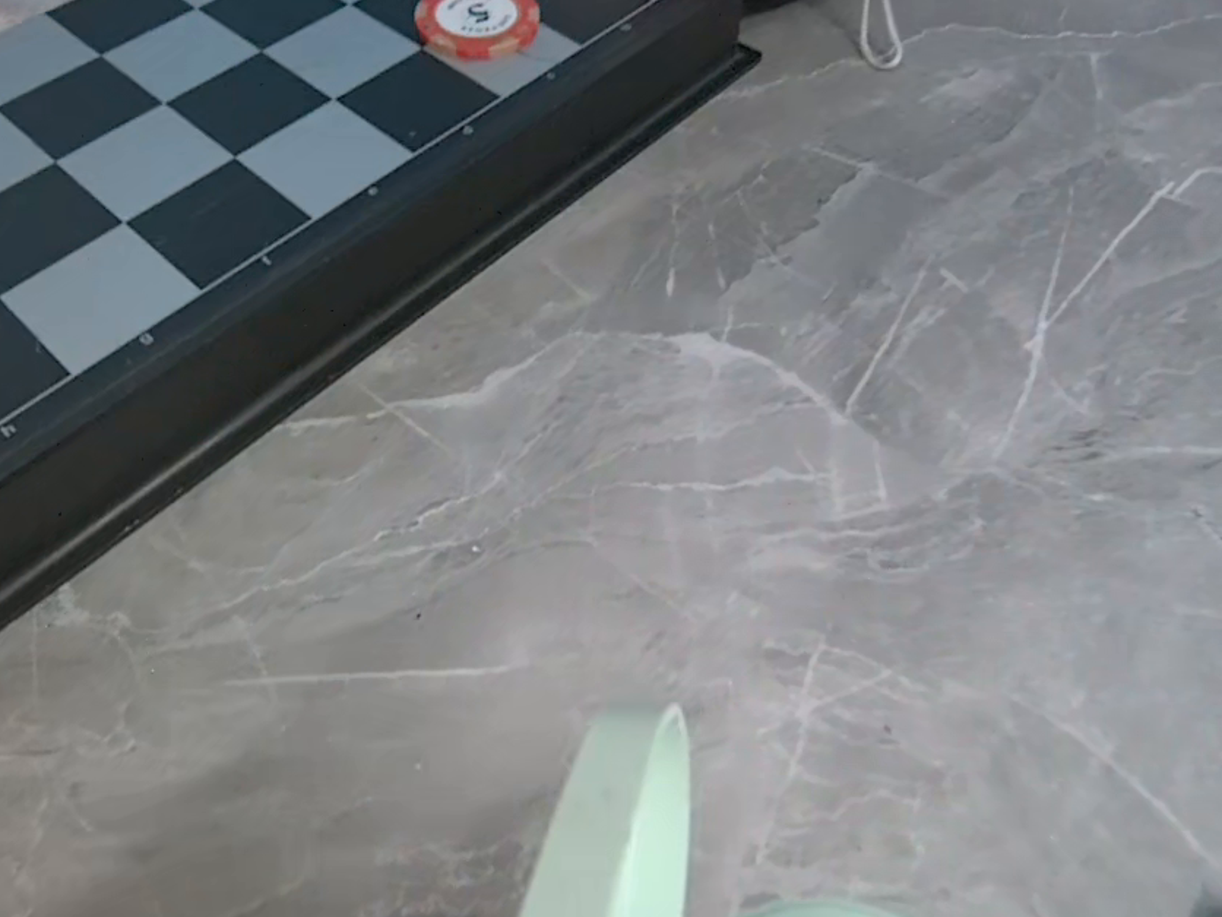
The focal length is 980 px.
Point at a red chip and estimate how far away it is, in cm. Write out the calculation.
Position in the image: (477, 21)
Edge pixels: (417, 19), (540, 19)
Apparent size = 540 - 417 = 123 px
Actual size ≈ 3.9 cm
Depth = focal length · actual size / apparent size = 980 · 3.9 / 123 = 31.1 cm
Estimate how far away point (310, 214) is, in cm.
26.2
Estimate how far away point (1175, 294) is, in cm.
29.4
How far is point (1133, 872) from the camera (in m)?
0.197
